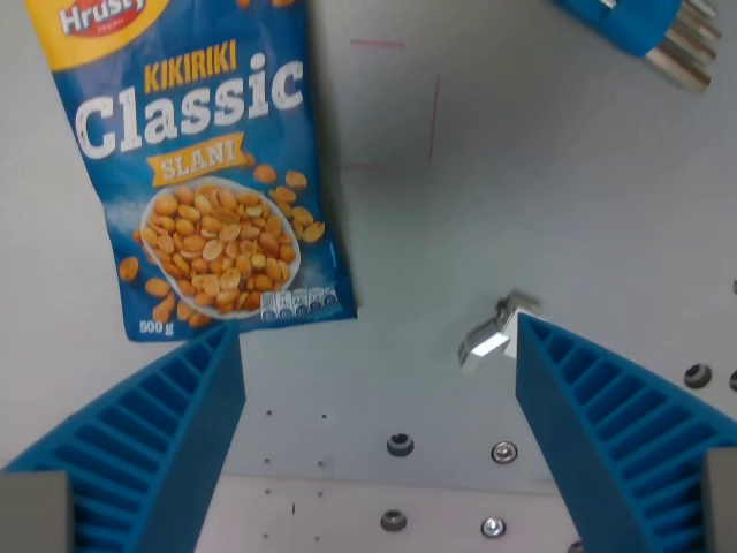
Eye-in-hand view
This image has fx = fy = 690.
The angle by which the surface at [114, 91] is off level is 7°.
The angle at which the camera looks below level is 69°.
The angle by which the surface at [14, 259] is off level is 0°.
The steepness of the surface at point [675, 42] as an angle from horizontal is 14°.
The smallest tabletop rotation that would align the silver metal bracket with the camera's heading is 44°.
